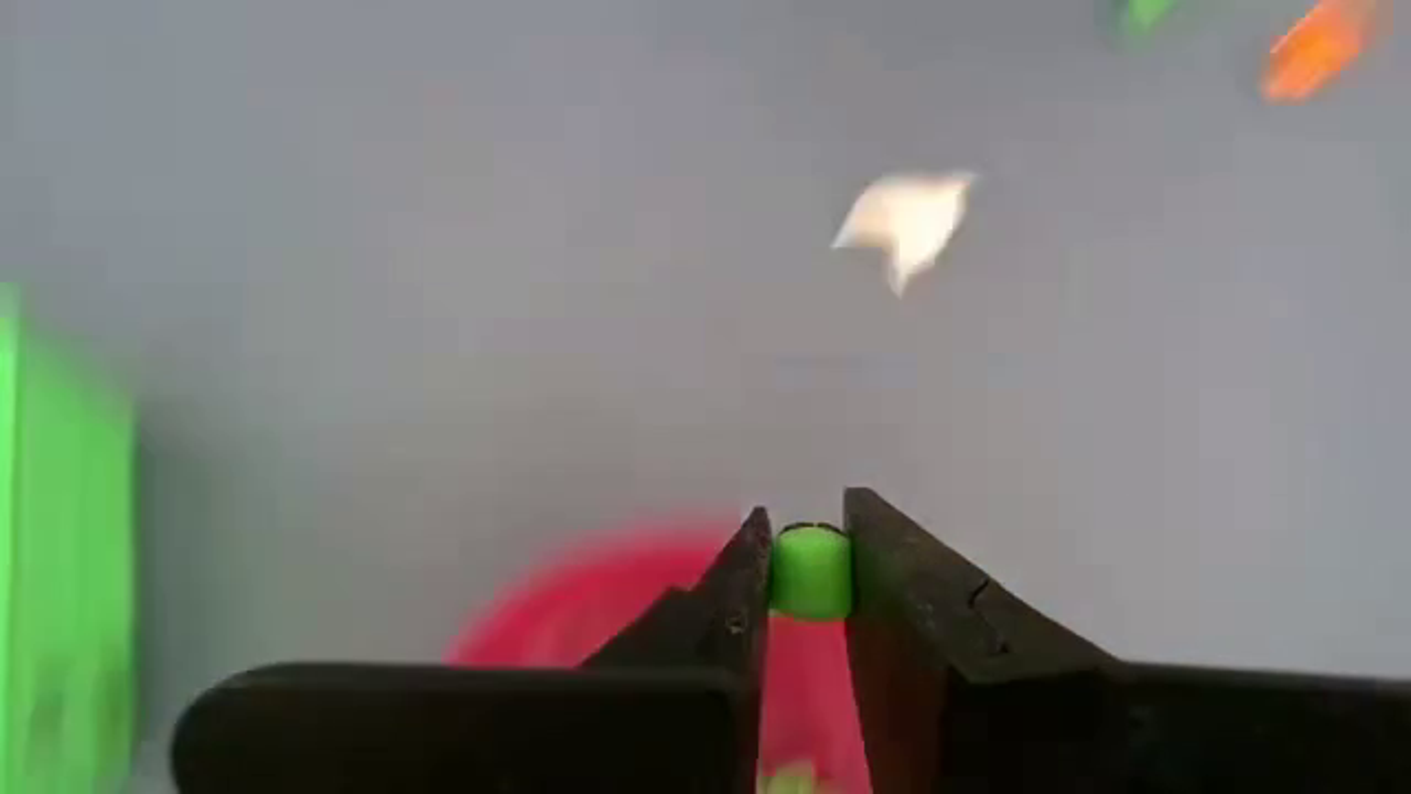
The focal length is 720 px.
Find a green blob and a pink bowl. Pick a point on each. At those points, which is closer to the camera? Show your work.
Green blob: at (810, 563), depth ≈ 9.1 cm
Pink bowl: at (580, 598), depth ≈ 18.1 cm
Depths: 9.1 < 18.1
Closer to the camera: green blob
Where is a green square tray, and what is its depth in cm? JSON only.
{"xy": [67, 417], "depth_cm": 15.2}
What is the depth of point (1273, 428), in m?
0.24
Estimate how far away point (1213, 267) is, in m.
0.24
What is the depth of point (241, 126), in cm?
20.7
